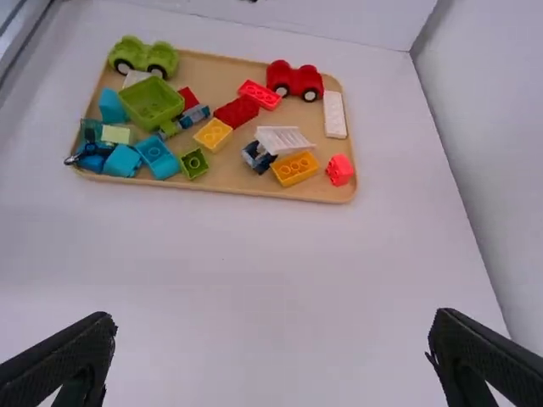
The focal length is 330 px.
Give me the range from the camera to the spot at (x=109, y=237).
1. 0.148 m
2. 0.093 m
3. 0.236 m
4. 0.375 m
4
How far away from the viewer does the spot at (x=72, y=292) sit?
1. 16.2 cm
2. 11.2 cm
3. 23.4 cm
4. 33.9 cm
4
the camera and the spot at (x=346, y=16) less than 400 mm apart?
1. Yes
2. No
2
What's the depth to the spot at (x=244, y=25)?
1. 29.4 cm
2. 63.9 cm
2
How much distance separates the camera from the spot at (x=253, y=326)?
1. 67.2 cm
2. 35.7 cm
2
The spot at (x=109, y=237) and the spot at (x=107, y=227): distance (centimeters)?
1.4 cm.
